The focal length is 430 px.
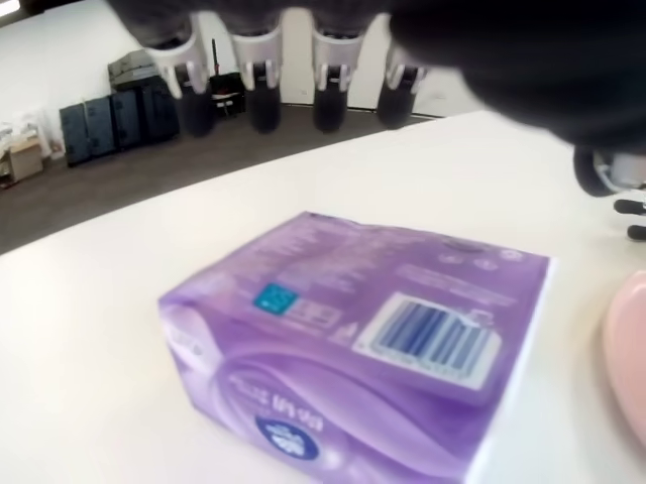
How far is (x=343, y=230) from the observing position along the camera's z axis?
17.6 cm

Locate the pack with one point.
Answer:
[373, 342]

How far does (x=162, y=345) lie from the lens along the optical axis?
0.235 meters

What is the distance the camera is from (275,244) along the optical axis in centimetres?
16.8

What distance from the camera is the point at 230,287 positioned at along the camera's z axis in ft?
0.456

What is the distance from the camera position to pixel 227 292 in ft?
0.445

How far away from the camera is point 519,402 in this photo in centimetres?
17.1
